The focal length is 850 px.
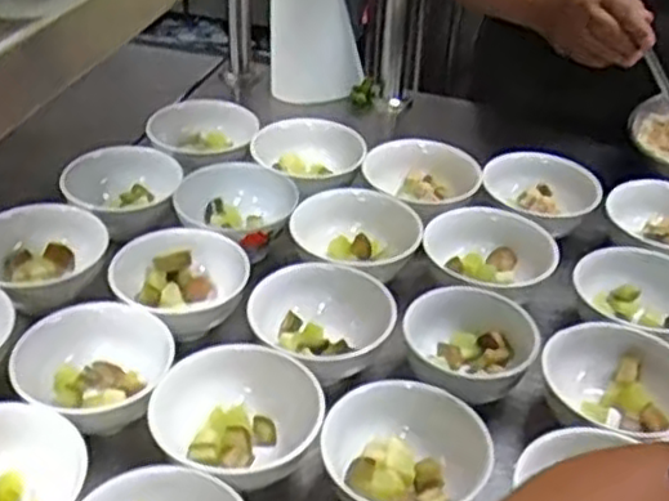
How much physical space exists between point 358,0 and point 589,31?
1021mm

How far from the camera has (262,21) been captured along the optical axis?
109.9 cm

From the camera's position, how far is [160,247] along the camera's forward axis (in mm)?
775

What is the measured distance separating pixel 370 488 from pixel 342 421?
2.08 inches

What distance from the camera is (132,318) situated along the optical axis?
0.69 m

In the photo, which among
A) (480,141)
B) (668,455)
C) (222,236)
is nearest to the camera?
(668,455)

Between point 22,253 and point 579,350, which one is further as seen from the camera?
point 22,253

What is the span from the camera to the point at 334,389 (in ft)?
2.31

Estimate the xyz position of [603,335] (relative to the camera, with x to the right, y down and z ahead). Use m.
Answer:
(0.219, 0.069, 0.689)

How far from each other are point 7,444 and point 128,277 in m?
0.22

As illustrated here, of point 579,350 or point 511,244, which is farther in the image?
point 511,244

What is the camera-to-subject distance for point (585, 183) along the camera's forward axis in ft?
2.91

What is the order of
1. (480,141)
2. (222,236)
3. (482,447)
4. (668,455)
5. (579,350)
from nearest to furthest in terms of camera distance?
(668,455) → (482,447) → (579,350) → (222,236) → (480,141)

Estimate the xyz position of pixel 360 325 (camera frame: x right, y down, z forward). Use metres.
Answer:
(0.022, 0.063, 0.714)

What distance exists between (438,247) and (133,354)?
29.6 cm

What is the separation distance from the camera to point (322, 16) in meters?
1.08

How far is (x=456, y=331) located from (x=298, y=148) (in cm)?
33.4

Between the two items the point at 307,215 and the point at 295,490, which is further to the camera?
the point at 307,215

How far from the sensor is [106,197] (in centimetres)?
85.6

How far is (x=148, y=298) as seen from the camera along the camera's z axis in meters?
0.74

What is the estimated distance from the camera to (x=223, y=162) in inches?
34.45

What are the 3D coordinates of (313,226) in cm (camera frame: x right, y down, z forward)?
(-2.0, -2.4, 82.9)

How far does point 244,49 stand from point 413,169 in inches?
13.75
